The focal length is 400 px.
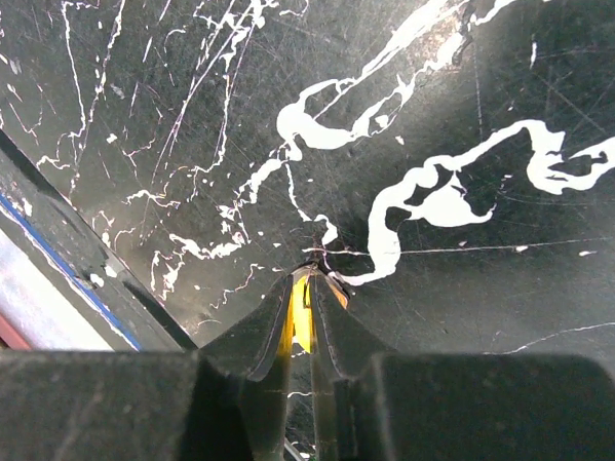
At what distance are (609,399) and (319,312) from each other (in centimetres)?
7.5

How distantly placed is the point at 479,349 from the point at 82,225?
263 millimetres

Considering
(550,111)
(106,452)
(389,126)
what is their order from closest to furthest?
(106,452) → (550,111) → (389,126)

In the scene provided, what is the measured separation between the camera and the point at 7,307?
21.83 inches

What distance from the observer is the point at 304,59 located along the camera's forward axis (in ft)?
0.37

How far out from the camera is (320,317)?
99 millimetres

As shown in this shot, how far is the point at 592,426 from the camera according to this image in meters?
0.03

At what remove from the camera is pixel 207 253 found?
7.67 inches

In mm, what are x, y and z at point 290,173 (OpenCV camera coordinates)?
(-6, -20, 139)

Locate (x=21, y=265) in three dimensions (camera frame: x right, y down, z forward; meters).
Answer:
(-0.285, 0.035, 0.394)

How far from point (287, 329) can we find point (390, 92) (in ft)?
0.21

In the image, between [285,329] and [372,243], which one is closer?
[285,329]

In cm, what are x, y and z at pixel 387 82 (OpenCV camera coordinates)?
(2.1, -3.8, 10.4)

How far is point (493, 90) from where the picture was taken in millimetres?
92

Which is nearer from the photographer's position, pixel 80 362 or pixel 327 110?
pixel 80 362

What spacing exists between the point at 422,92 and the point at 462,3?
21mm

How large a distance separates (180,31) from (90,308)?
28.5 cm

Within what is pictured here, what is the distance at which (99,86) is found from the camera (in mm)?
171

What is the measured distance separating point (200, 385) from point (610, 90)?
0.09m

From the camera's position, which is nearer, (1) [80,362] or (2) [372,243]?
(1) [80,362]

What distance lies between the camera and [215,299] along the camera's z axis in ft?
0.71

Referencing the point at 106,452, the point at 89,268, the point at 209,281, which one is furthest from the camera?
the point at 89,268

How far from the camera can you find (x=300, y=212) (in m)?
0.15
